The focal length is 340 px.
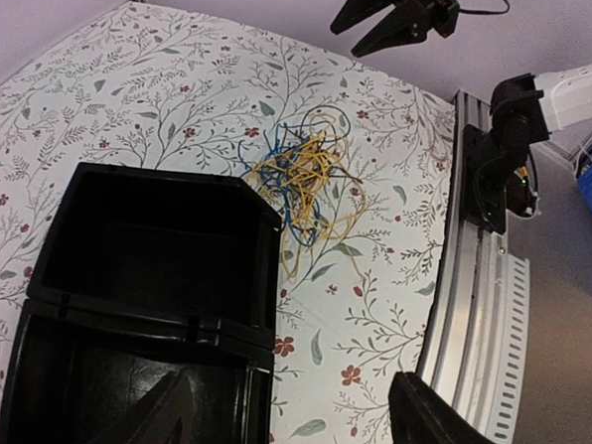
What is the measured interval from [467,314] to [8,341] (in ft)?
1.478

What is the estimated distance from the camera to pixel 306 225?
1.114 feet

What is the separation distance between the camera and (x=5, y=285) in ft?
0.795

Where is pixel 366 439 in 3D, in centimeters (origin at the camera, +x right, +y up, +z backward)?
(5.9, -18.0, -23.8)

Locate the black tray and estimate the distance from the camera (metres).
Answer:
(173, 180), 0.247 metres

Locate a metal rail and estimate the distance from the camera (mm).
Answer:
(472, 283), 335 mm

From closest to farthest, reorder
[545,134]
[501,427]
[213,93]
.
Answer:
[501,427] → [545,134] → [213,93]

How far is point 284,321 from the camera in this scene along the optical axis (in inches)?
11.18

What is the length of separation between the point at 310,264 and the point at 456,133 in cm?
33.7

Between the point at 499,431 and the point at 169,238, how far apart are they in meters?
0.375

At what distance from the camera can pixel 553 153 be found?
20.28 inches

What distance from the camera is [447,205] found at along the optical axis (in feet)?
1.285

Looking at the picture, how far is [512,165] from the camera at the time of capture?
1.200ft

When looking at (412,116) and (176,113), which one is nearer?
(176,113)

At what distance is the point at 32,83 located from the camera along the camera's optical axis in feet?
1.286

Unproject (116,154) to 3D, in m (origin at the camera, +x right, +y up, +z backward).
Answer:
(-0.206, 0.077, -0.347)

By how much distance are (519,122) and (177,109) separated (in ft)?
1.359

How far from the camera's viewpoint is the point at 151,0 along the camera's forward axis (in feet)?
2.032

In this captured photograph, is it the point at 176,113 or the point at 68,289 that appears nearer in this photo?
the point at 68,289

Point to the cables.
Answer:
(303, 180)
